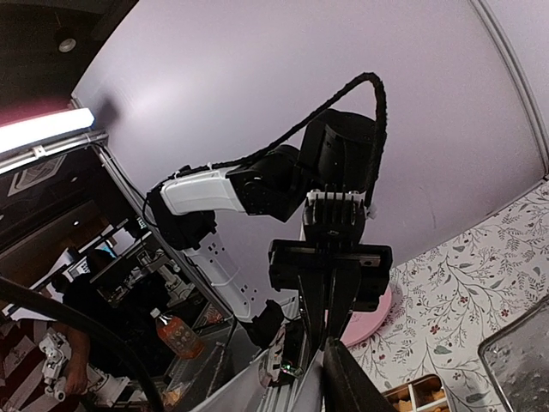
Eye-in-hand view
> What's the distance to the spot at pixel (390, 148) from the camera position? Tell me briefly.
61.8 centimetres, roughly.
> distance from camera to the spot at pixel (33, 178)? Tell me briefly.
I'd estimate 274.3 centimetres.
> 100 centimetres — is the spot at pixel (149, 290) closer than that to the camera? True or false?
False.
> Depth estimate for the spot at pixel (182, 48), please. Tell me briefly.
The spot at pixel (182, 48) sits about 62.4 centimetres away.
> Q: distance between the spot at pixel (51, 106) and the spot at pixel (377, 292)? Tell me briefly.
Estimated: 339.9 centimetres.
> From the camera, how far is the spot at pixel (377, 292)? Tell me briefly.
Roughly 23.4 centimetres.
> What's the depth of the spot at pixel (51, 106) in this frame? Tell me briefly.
The depth is 233.0 centimetres.
